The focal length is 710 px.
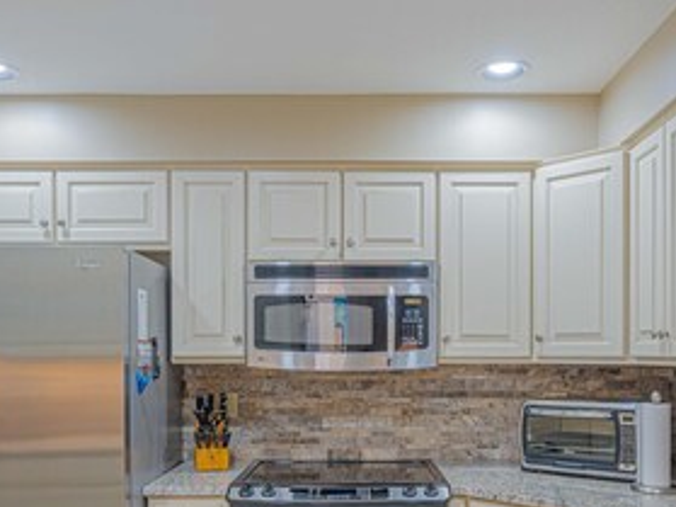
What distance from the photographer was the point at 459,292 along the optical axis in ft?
9.92

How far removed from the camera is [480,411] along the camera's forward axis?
3226mm

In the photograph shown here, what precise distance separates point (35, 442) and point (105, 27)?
143 centimetres

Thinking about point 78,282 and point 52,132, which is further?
point 52,132

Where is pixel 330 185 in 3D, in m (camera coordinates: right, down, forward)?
(-0.03, -0.28, 3.14)

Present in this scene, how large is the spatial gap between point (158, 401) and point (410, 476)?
1.06 metres

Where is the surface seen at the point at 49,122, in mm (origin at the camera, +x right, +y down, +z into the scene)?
(-1233, -539, 3223)

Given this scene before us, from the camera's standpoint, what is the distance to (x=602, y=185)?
9.21ft

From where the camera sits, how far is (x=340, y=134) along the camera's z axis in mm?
3177

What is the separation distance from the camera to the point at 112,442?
94.8 inches

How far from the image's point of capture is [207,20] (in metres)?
2.52

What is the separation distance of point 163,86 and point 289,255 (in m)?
0.87

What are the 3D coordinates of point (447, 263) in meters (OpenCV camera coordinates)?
(0.47, 0.05, 3.05)

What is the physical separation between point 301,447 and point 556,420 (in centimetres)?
117

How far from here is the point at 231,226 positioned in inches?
123

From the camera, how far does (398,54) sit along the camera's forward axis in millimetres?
2758

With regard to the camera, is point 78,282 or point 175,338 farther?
point 175,338

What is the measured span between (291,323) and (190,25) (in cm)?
116

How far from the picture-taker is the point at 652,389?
319cm

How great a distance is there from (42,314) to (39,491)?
60 cm
